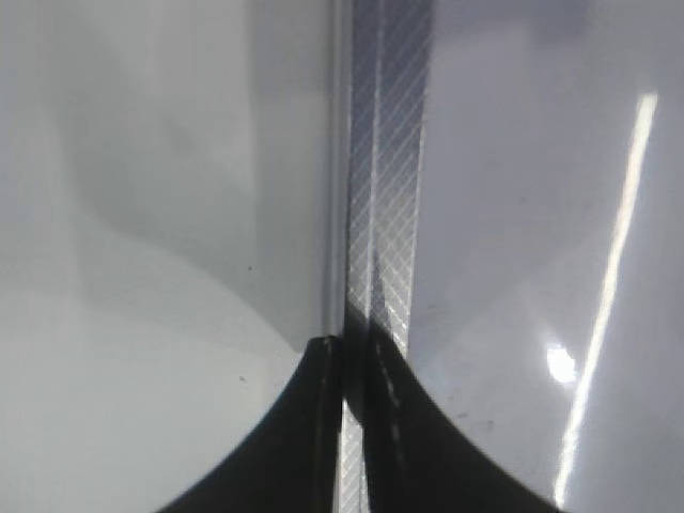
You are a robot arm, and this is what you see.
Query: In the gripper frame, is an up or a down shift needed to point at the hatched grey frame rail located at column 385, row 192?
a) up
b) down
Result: a
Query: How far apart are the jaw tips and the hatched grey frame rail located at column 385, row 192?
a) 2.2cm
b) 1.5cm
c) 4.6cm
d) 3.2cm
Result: c
